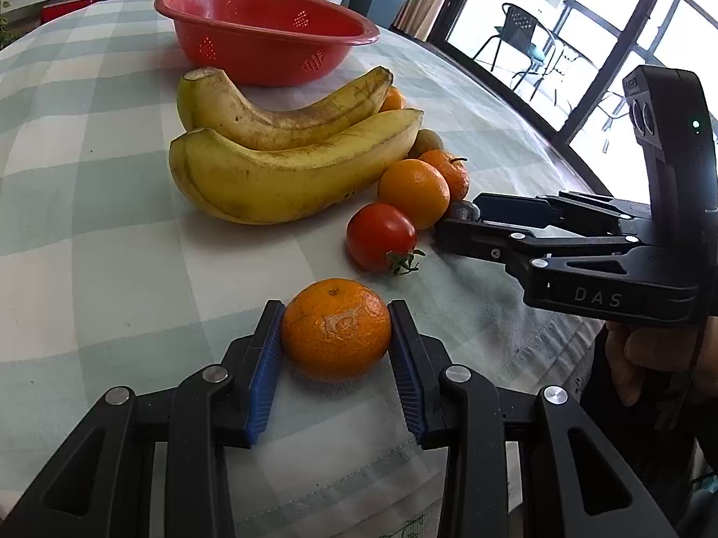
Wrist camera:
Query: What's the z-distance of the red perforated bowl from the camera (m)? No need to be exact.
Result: 0.18 m
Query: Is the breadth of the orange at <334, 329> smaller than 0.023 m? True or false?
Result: False
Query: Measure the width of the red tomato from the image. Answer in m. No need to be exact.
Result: 0.03 m
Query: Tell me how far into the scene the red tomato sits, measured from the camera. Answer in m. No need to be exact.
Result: 0.15 m
